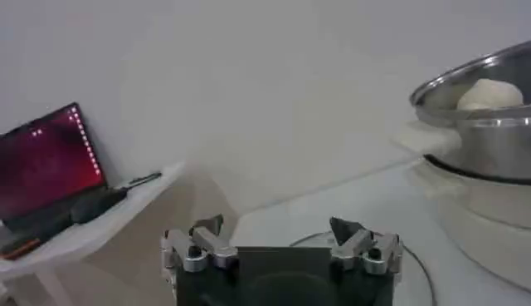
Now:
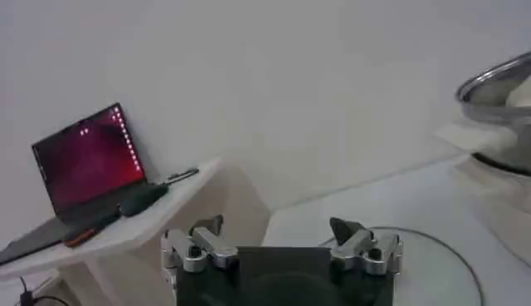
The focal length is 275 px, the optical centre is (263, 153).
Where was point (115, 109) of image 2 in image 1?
[72, 109]
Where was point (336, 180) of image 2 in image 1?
[303, 182]
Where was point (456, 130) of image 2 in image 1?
[410, 133]
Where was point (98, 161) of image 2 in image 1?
[52, 165]
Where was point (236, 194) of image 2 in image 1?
[203, 198]
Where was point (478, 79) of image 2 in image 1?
[430, 84]
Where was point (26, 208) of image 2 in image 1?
out of view
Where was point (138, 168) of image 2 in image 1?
[97, 172]
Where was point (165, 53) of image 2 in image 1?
[127, 51]
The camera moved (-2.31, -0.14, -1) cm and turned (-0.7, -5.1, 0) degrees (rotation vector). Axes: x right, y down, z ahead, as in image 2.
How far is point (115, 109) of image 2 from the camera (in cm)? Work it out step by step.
Match in image 1: (72, 109)
Lens distortion: small
Without the rotation = (72, 109) rotated by (0.7, 5.1, 0) degrees = (106, 108)
Disparity in x = 106 - 115 = -9 px, too small to triangulate
Depth ~ 80.2 cm
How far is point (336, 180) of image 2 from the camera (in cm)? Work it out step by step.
Match in image 1: (303, 182)
Lens distortion: small
Without the rotation = (303, 182) rotated by (0.7, 5.1, 0) degrees = (328, 179)
Disparity in x = 328 - 336 = -8 px, too small to triangulate
Depth ~ 73.7 cm
